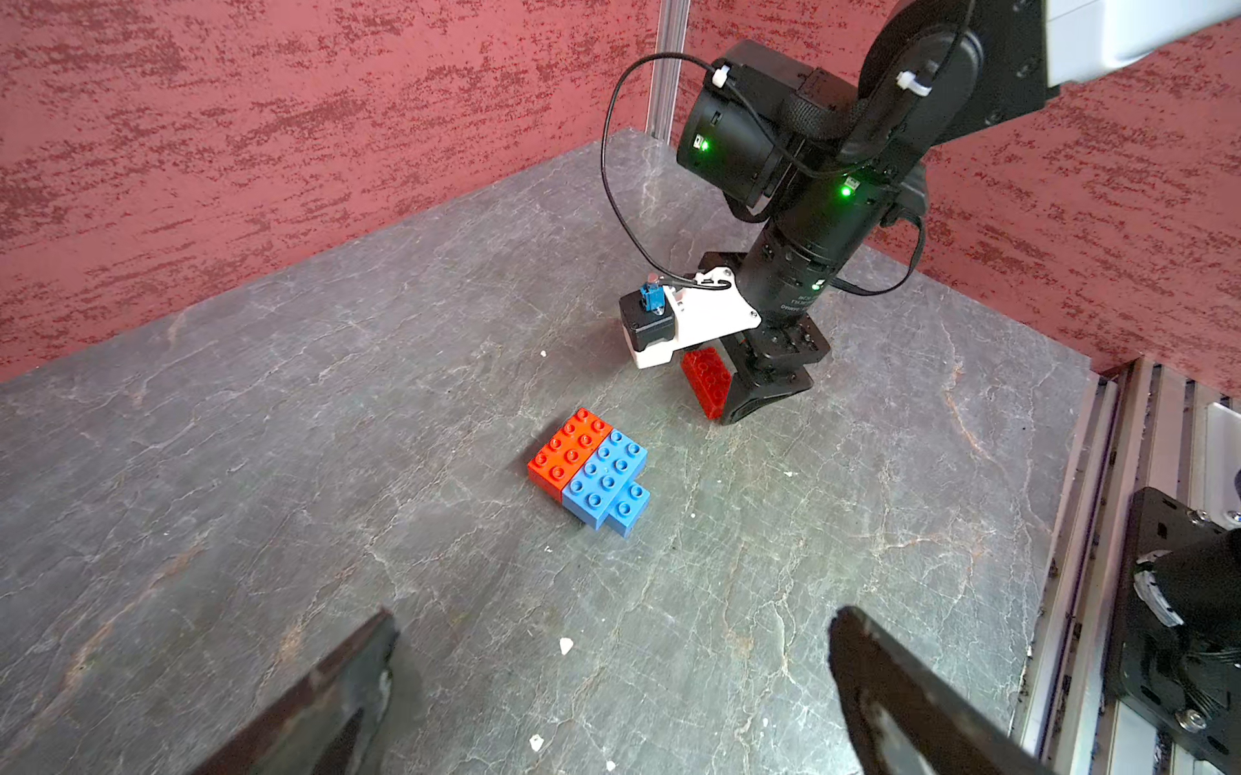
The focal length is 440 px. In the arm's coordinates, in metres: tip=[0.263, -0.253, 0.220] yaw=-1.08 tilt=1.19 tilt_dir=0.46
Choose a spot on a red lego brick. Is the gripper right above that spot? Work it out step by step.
Red lego brick: pixel (575, 442)
Where the gripper would land: (587, 732)
Offset right in the image ~ -0.017 m
Offset up in the image ~ 0.160 m
Image right, in the arm's axes = (cos(yaw), sin(yaw)) = (cos(-1.08), sin(-1.08)) = (0.471, -0.882)
Image up, in the arm's axes = (-sin(yaw), cos(yaw)) = (0.882, 0.471)
Move = offset right * image right + offset up * image up = -0.017 * (0.471, -0.882) + 0.160 * (0.882, 0.471) = (0.133, 0.090) m
Goal = tip + move = (0.263, -0.253) + (0.133, 0.090) = (0.396, -0.163) m
Distance to move = sqrt(0.133**2 + 0.090**2) = 0.161 m
Lined up (within 0.02 m)? 0.161 >= 0.02, so no
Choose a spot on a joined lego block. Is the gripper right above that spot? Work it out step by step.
Joined lego block: pixel (618, 461)
Where the gripper would land: (587, 732)
Offset right in the image ~ 0.015 m
Offset up in the image ~ 0.145 m
Image right, in the arm's axes = (cos(yaw), sin(yaw)) = (cos(-1.08), sin(-1.08)) = (0.471, -0.882)
Image up, in the arm's axes = (-sin(yaw), cos(yaw)) = (0.882, 0.471)
Move = offset right * image right + offset up * image up = 0.015 * (0.471, -0.882) + 0.145 * (0.882, 0.471) = (0.135, 0.055) m
Goal = tip + move = (0.263, -0.253) + (0.135, 0.055) = (0.398, -0.198) m
Distance to move = sqrt(0.135**2 + 0.055**2) = 0.146 m
Lined up (within 0.02 m)? 0.146 >= 0.02, so no
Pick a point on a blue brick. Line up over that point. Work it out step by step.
Blue brick: pixel (631, 502)
Where the gripper would land: (587, 732)
Offset right in the image ~ 0.026 m
Offset up in the image ~ 0.125 m
Image right, in the arm's axes = (cos(yaw), sin(yaw)) = (cos(-1.08), sin(-1.08)) = (0.471, -0.882)
Image up, in the arm's axes = (-sin(yaw), cos(yaw)) = (0.882, 0.471)
Move = offset right * image right + offset up * image up = 0.026 * (0.471, -0.882) + 0.125 * (0.882, 0.471) = (0.122, 0.036) m
Goal = tip + move = (0.263, -0.253) + (0.122, 0.036) = (0.385, -0.217) m
Distance to move = sqrt(0.122**2 + 0.036**2) = 0.127 m
Lined up already (within 0.02 m)? 0.127 >= 0.02, so no
